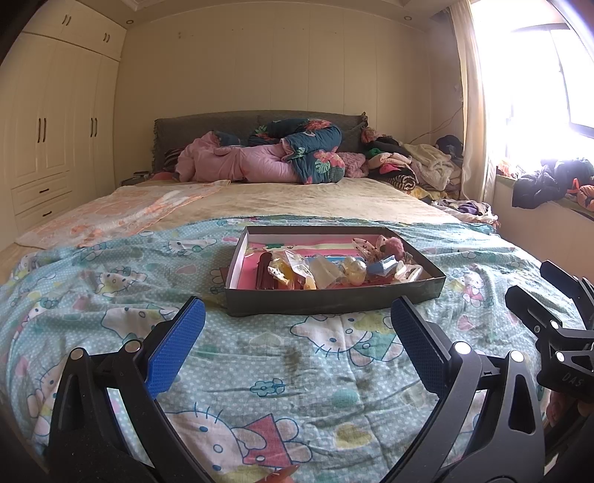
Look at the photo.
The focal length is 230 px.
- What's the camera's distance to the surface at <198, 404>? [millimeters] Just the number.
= 139
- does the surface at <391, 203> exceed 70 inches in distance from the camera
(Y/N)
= N
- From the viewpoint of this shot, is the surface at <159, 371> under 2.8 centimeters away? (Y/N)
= N
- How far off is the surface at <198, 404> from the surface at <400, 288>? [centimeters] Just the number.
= 25.3
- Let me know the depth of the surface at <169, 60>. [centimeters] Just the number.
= 168.8
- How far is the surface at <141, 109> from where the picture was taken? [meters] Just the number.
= 1.844
